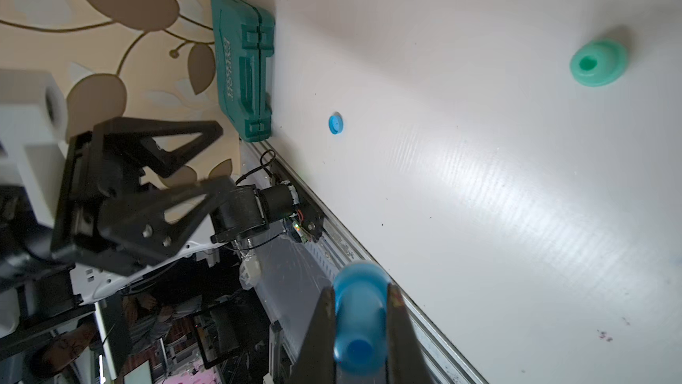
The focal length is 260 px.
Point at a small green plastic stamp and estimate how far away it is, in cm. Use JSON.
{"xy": [599, 61], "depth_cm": 14.4}
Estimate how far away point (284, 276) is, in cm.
65.0
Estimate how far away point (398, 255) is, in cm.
33.4
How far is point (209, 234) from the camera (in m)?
0.43
